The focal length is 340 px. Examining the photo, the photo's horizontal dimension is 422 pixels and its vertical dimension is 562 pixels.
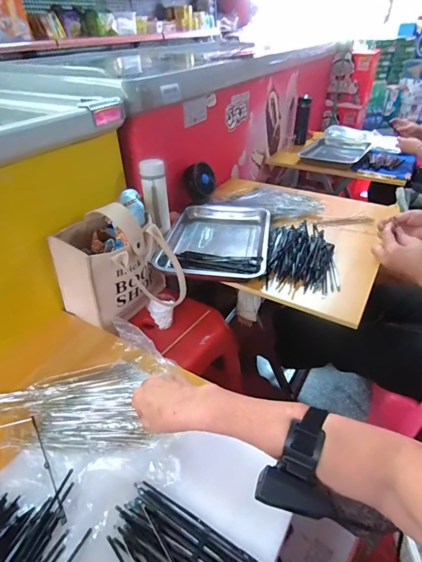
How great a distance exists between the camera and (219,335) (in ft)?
2.77

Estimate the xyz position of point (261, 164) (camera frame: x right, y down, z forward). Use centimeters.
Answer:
(23.3, -53.6, 155.3)

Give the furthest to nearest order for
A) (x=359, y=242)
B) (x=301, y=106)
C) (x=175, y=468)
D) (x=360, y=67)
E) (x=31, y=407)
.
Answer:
1. (x=360, y=67)
2. (x=301, y=106)
3. (x=359, y=242)
4. (x=31, y=407)
5. (x=175, y=468)

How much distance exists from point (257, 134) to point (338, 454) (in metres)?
1.36

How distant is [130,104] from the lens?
2.647 ft

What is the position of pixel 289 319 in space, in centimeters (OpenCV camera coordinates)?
(23.1, 11.4, 99.3)

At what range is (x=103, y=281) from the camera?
2.294ft

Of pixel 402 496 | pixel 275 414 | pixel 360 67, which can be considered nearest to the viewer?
pixel 402 496

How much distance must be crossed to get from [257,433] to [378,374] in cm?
59.2

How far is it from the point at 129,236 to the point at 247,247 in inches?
14.39

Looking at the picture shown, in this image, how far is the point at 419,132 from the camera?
52.93 inches

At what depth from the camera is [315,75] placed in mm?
1924

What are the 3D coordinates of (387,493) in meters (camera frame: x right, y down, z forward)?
(0.169, 0.204, 0.323)

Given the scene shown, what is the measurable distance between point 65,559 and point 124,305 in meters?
0.46

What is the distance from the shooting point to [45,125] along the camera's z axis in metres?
0.68

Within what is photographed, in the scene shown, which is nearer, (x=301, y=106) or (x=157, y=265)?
(x=157, y=265)

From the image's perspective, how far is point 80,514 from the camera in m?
0.46

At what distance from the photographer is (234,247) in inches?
37.33

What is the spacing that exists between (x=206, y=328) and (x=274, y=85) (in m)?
1.13

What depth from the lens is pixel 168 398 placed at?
42.4cm

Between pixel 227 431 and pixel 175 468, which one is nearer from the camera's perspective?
pixel 227 431

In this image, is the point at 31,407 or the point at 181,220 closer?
the point at 31,407

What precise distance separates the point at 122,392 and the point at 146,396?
201 mm
